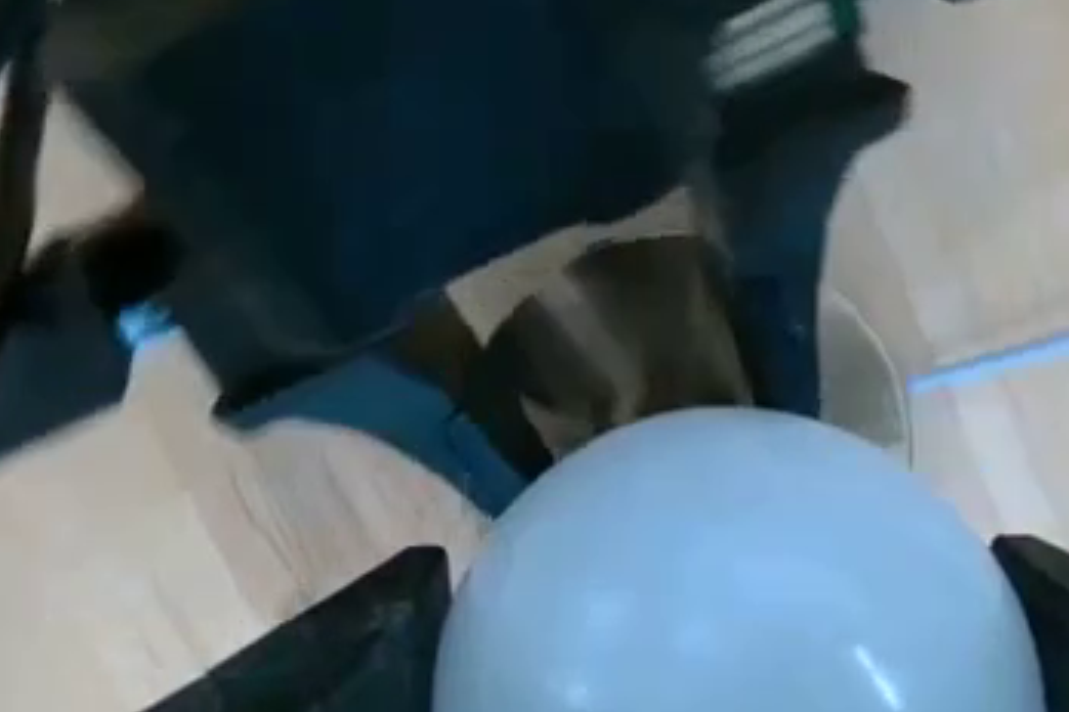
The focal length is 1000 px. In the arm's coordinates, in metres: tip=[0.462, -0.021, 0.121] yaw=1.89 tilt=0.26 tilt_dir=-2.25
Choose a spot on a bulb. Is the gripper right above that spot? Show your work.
Bulb: pixel (729, 685)
Spot straight below the gripper: (723, 605)
Offset right in the picture ≈ 0.002 m
Offset up in the picture ≈ 0.002 m
Picture right, in the arm's axes = (cos(yaw), sin(yaw)) = (cos(1.89), sin(1.89)) = (-0.314, 0.949)
Picture up, in the arm's axes = (-sin(yaw), cos(yaw)) = (-0.949, -0.314)
Move = offset right * picture right + offset up * picture up = 0.002 * (-0.314, 0.949) + 0.002 * (-0.949, -0.314) = (-0.003, 0.001) m
Goal = tip + move = (0.462, -0.021) + (-0.003, 0.001) = (0.459, -0.020) m
Distance to move = sqrt((-0.003)^2 + 0.001^2) = 0.003 m
Lined up (within 0.02 m)? 0.003 < 0.02, so yes
